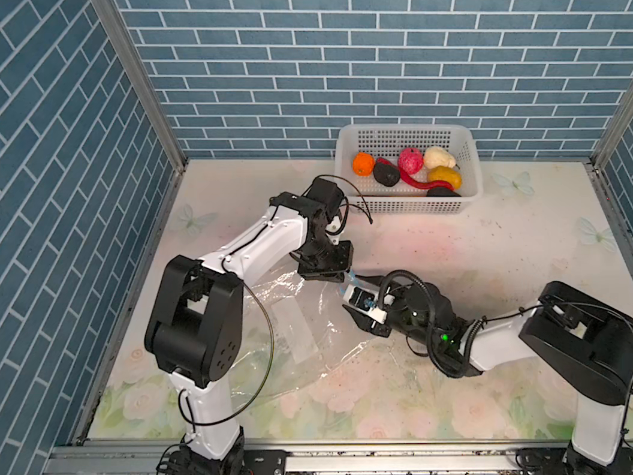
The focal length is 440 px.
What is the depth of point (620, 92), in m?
1.111
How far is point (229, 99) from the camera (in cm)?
111.1
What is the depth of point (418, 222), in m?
1.092
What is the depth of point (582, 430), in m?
0.617
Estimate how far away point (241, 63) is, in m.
1.043
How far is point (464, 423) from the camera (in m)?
0.813
